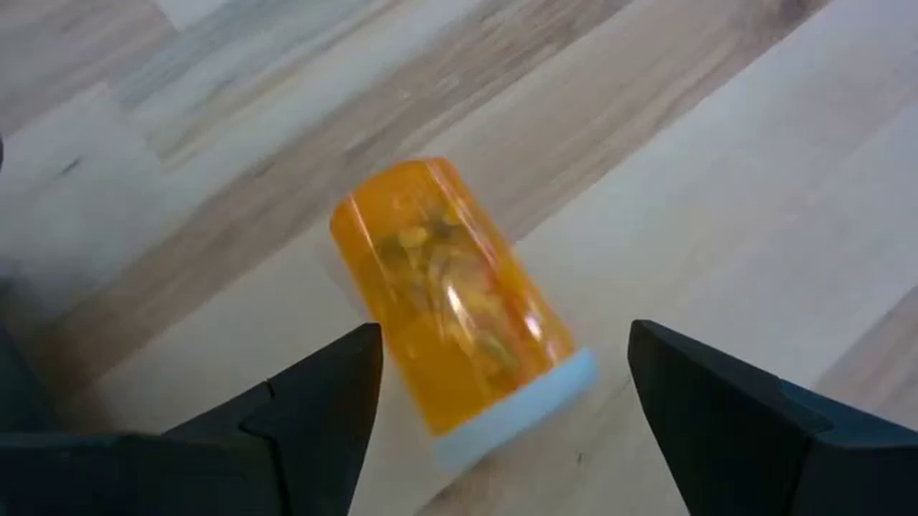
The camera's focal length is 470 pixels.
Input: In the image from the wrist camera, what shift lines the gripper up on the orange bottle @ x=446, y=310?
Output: 1.4 cm to the left, 0.8 cm up
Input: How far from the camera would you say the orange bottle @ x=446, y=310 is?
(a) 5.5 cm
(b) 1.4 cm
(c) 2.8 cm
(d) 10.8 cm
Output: d
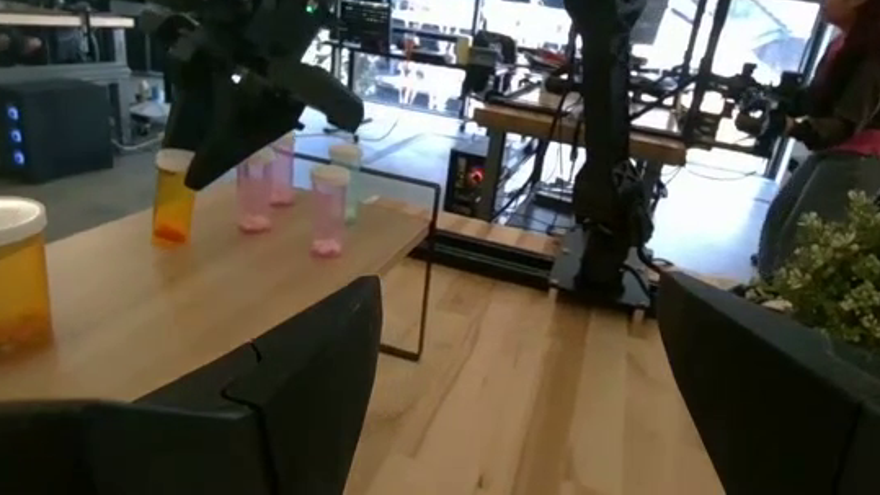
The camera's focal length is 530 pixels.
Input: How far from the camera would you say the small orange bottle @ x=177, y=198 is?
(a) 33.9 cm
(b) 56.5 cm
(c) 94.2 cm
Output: a
